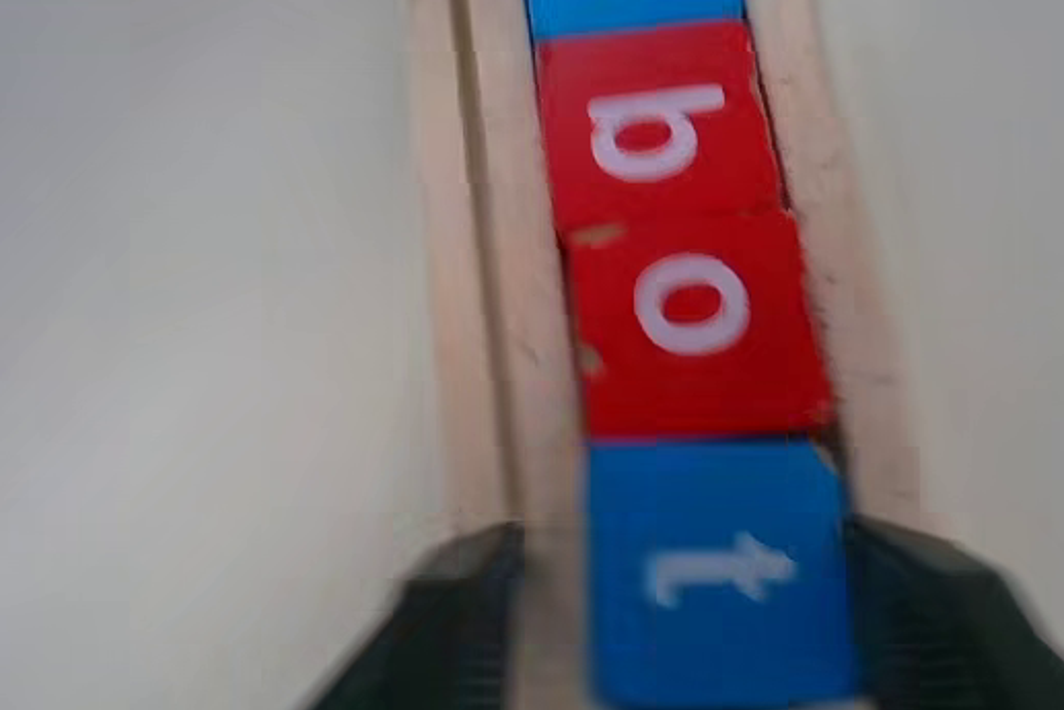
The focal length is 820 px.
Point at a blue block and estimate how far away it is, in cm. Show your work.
Pixel: (719, 552)
Endpoints: (592, 581), (845, 575)
Apparent size = √((845 - 592)² + (581 - 575)²) = 253 px
Actual size ≈ 3.1 cm
Distance from the camera = focal length · actual size / apparent size = 820 · 3.1 / 253 = 10.0 cm
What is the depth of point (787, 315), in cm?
11.0
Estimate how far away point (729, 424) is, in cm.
10.5
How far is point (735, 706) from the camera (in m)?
0.098
